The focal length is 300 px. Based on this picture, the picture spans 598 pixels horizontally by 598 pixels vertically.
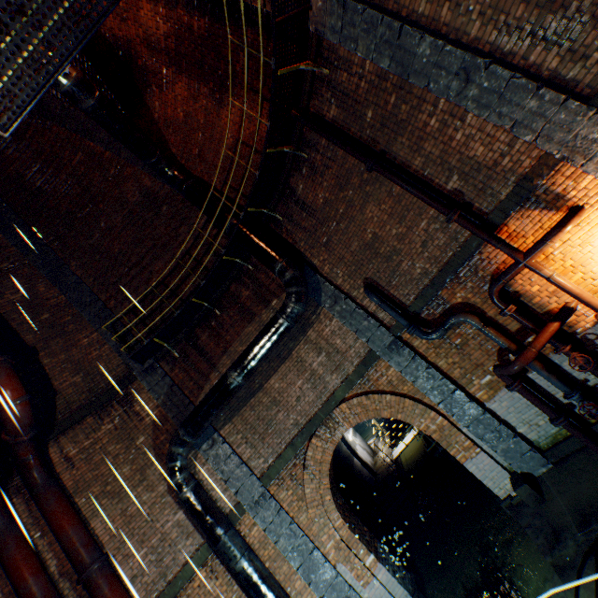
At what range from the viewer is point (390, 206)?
6984mm

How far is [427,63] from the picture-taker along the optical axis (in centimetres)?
487

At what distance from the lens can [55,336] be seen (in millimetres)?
9273

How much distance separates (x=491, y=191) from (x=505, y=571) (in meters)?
8.05

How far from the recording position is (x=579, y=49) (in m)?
3.77

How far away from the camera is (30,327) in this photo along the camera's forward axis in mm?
9062

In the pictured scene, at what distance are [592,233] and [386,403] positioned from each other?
5.55 m

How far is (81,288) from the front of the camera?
967 cm

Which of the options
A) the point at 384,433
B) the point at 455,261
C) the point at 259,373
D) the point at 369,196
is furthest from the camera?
the point at 384,433

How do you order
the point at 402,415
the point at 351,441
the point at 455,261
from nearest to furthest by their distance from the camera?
1. the point at 455,261
2. the point at 402,415
3. the point at 351,441

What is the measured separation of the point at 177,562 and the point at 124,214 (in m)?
10.1

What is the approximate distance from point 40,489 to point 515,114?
11.8m

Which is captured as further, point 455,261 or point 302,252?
point 302,252

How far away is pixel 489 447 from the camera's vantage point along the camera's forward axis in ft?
23.2

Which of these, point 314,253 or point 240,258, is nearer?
point 314,253

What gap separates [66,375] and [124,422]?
7.70ft

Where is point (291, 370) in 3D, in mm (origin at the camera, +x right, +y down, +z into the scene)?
(-239, 2153, 9008)

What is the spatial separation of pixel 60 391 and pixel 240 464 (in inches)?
224

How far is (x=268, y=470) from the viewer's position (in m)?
8.28

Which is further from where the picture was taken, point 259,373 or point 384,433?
point 384,433

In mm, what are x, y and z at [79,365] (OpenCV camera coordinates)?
(-6738, 2055, 9195)

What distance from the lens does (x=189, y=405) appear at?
886 cm

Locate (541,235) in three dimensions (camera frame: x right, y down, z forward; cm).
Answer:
(437, -114, 539)
